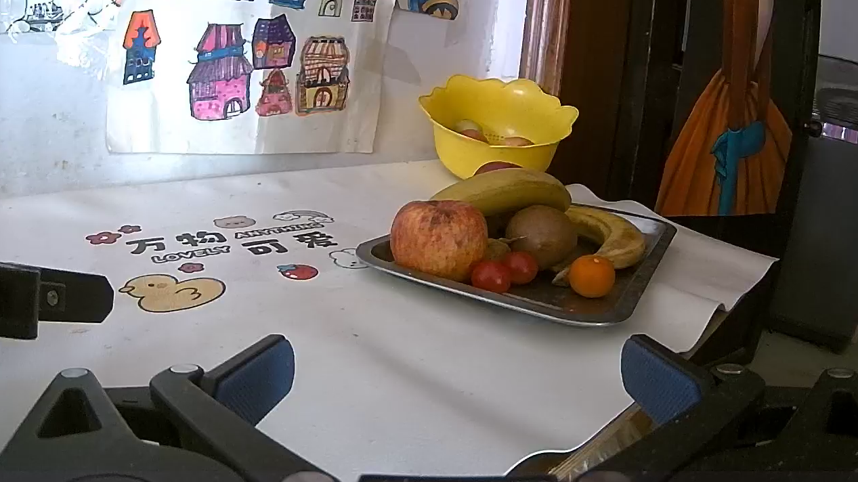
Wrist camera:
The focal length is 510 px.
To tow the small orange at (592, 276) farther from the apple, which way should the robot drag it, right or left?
Right.
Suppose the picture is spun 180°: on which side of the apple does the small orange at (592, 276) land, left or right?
Left.
